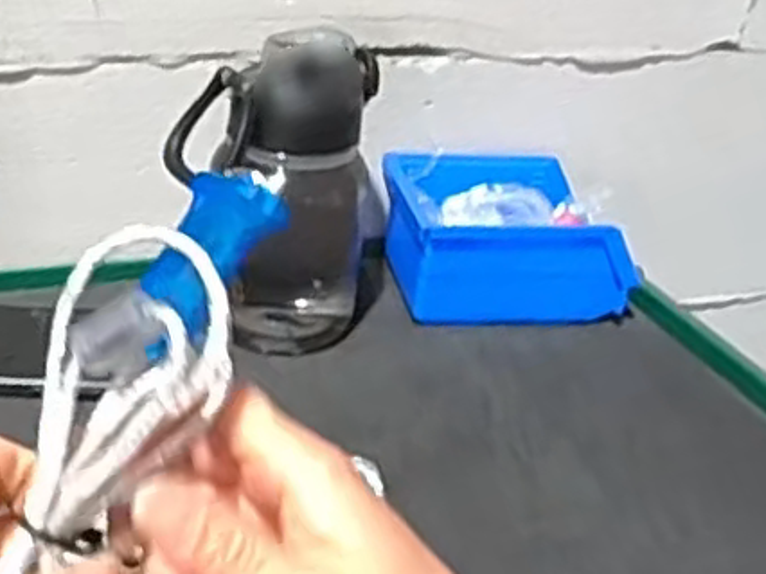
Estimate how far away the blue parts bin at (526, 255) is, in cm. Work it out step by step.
Opposite edges: (385, 247), (629, 249)
True span ≈ 15.3 cm
Span in pixels = √((629 - 385)² + (249 - 247)²) = 244 px
Focal length ≈ 1060 px
Distance = focal length · true span / span in pixels = 1060 · 15.3 / 244 = 66.5 cm
